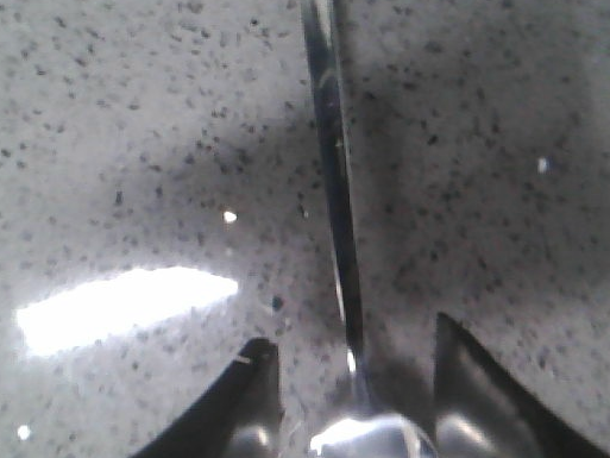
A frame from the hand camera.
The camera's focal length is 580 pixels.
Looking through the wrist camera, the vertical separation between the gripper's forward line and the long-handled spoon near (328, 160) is 0.03 m up.
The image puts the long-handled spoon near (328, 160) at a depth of 0.14 m.
